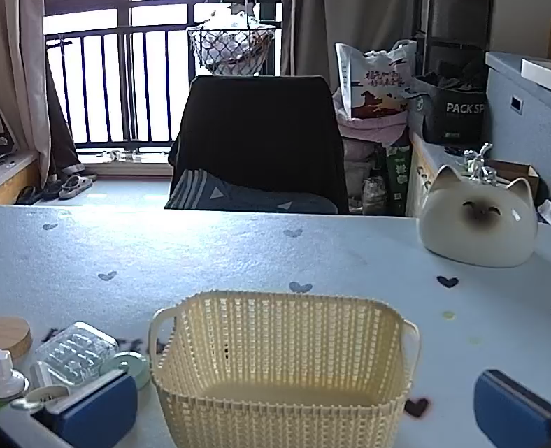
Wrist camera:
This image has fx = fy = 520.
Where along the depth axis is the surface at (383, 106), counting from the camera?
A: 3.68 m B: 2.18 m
B
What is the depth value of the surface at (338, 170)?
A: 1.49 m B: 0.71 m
A
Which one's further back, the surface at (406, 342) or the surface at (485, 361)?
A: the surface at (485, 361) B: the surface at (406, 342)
A
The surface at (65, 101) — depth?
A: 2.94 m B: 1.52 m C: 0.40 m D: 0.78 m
A
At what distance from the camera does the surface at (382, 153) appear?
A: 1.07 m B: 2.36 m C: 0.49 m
B
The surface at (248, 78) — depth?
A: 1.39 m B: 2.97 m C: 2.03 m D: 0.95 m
A
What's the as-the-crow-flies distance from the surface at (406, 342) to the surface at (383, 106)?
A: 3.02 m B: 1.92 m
B
